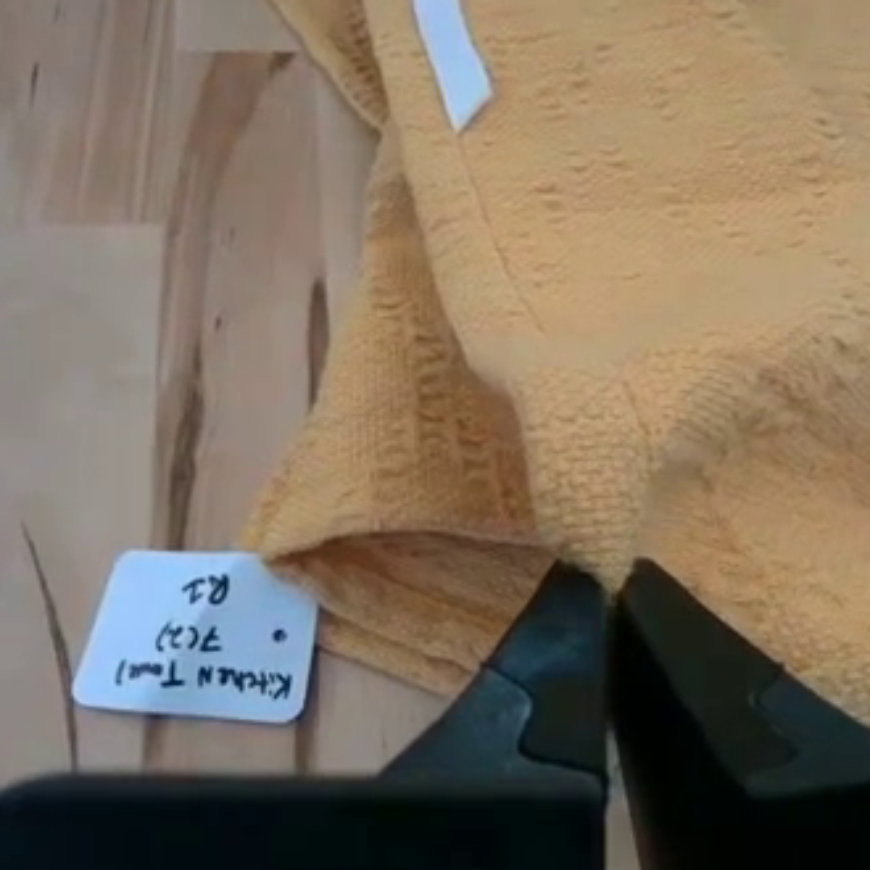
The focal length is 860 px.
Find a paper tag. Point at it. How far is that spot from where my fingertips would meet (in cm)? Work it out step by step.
Where the fingertips would meet: at (612, 602), depth ~ 10.9 cm
Paper tag: at (193, 670), depth ~ 19.0 cm
Ahead = object depth - fingertip depth = 19.0 - 10.9 = 8.1 cm
Right of the fingertips ~ -8.5 cm
Down from the fingertips ~ 2.9 cm
Total distance = sqrt(ahead**2 + right**2 + down**2) = sqrt(8.1**2 + (-8.5)**2 + 2.9**2) = 12.1 cm
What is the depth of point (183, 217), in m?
0.250
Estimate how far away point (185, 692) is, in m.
0.188
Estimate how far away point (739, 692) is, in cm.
7.1
